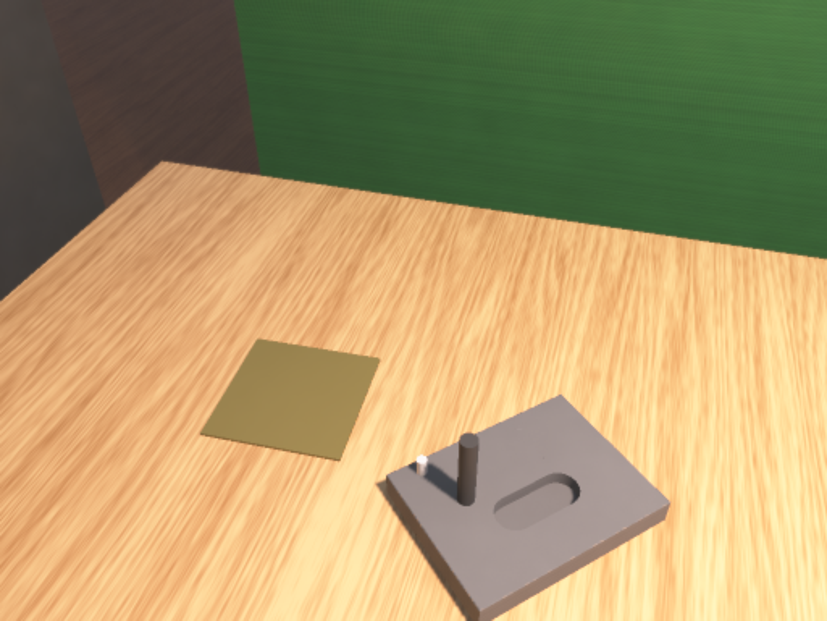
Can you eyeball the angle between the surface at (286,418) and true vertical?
90 degrees
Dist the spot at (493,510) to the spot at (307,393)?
6 inches
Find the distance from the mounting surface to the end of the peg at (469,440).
2 inches
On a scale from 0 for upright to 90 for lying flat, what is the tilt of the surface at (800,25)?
0 degrees
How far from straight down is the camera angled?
51 degrees
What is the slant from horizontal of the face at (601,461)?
0 degrees
